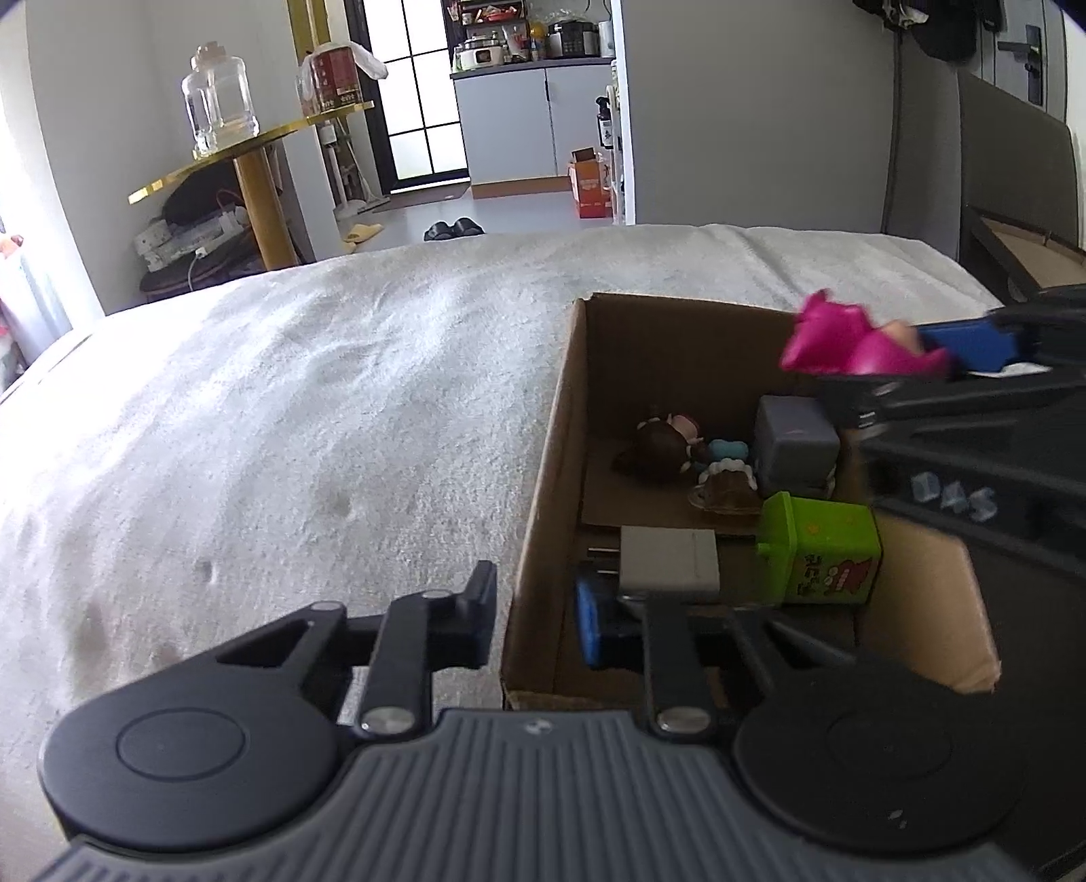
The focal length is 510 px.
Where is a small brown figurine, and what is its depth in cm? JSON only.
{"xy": [658, 454], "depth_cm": 24.3}
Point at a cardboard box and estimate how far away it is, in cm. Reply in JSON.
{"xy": [639, 356], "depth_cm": 24.4}
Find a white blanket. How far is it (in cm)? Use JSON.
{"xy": [250, 451], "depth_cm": 33.5}
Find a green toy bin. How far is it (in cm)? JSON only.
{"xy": [823, 549], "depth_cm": 17.1}
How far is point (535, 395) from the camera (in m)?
0.347
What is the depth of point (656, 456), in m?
0.243
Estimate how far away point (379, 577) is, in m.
0.238
